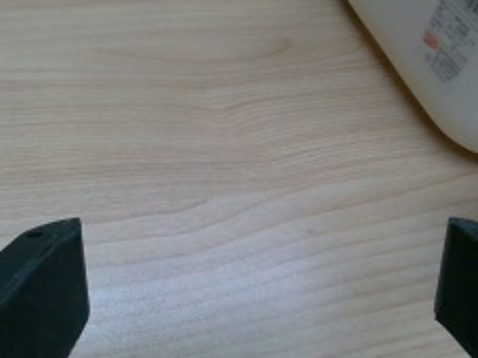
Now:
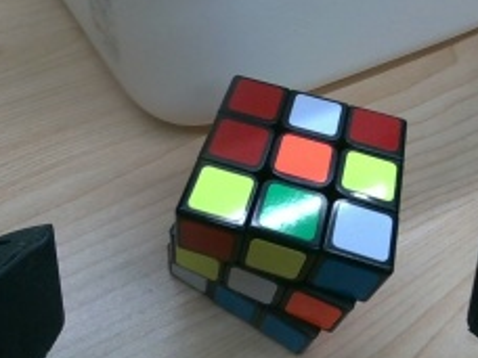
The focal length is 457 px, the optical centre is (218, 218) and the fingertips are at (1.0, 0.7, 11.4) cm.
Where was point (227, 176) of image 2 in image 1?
out of view
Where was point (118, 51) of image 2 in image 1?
[458, 70]
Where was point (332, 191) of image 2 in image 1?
out of view
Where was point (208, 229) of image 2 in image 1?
out of view
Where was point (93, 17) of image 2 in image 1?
[427, 32]
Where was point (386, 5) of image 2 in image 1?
out of view
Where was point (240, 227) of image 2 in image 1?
out of view
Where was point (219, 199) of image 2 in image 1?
out of view
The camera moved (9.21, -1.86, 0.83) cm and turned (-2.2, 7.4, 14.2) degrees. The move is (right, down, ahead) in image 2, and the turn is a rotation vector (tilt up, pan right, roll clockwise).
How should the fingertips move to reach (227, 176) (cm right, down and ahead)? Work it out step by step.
Same point in image 1: out of view, so can't triangulate
Depth by eye: about 12.2 cm
Right of the camera = (x - centre x) * depth / focal length = (227 - 218) * 12.2 / 457 = 0.2 cm
Down from the camera = (y - centre y) * depth / focal length = (176 - 218) * 12.2 / 457 = -1.1 cm
From the fingertips = (right, down, depth) - fingertips = (0.2, -1.1, 12.2) - (1.0, 0.7, 11.4) = (-0.8, -1.8, 0.8) cm
Is that point where the fingertips would close? maybe
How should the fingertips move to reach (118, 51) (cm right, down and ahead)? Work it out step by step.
Same point in image 1: (458, 70)
Lens distortion: small
Without the rotation = (458, 70) rotated by (2.2, -7.4, -14.2) degrees = (348, 13)
Shift in x = 348 - 118 = 230 px
Pixels from centre = 348 - 218 = 130 px
Depth = (focal length * move right - pixels from centre * move ahead) / shift = (457 * 9.21 - 130 * 0.83) / 230 = (4208.97 - 107.9) / 230 = 4101.07 / 230 = 17.8 cm
Right of the camera = (x - centre x) * depth / focal length = (118 - 218) * 17.8 / 457 = -3.9 cm
Down from the camera = (y - centre y) * depth / focal length = (51 - 218) * 17.8 / 457 = -6.5 cm
From the fingertips = (right, down, depth) - fingertips = (-3.9, -6.5, 17.8) - (1.0, 0.7, 11.4) = (-4.9, -7.2, 6.4) cm
Is that point where the fingertips would close? no
